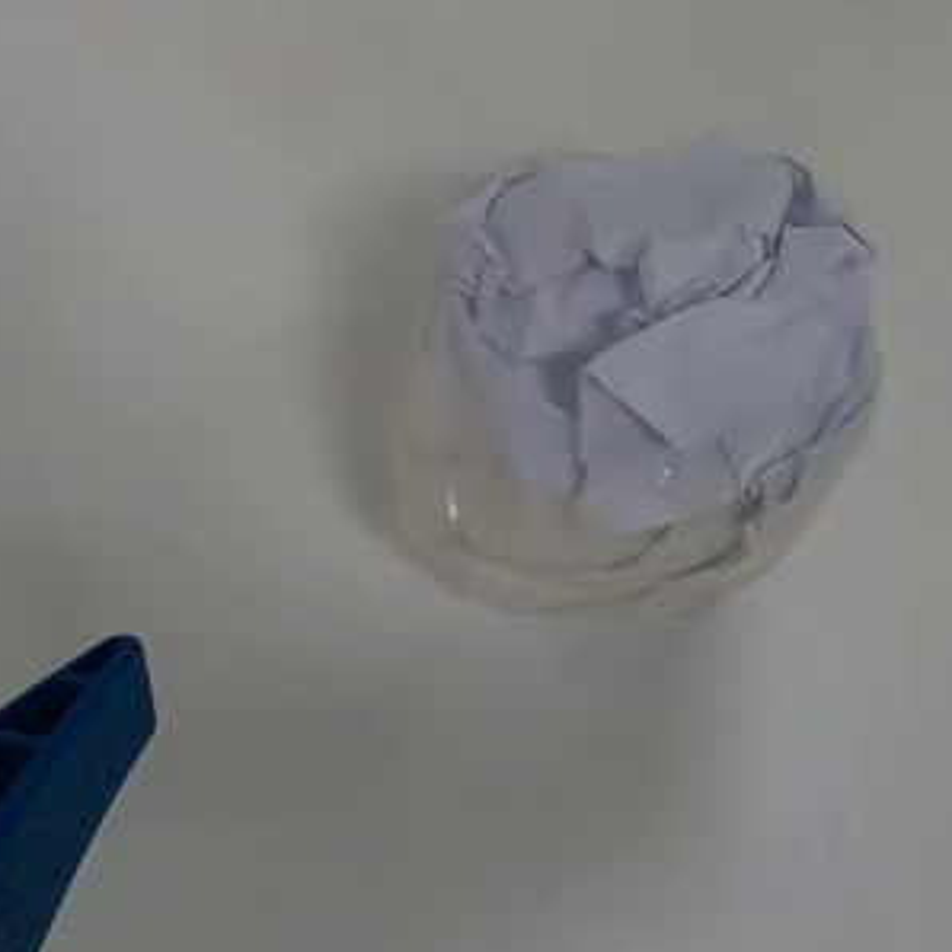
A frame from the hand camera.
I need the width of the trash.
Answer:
6.6 cm.
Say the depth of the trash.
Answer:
15.4 cm.
